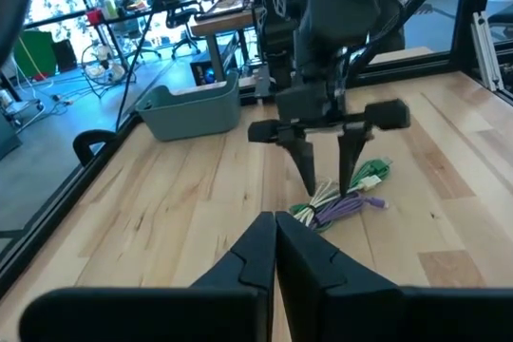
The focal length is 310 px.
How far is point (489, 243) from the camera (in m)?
0.309
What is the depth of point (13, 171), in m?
2.965
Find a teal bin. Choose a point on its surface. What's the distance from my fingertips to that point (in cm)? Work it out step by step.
Where the fingertips would meet: at (275, 227), depth: about 11.0 cm
Teal bin: at (193, 114), depth: about 61.1 cm
Forward = object depth - fingertip depth = 61.1 - 11.0 = 50.1 cm
Right of the fingertips: about -11.7 cm
Down from the fingertips: about -13.7 cm
Straight-line distance = sqrt(forward^2 + right^2 + down^2) = sqrt(50.1^2 + (-11.7)^2 + (-13.7)^2) = 53.2 cm
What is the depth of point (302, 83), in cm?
33.0
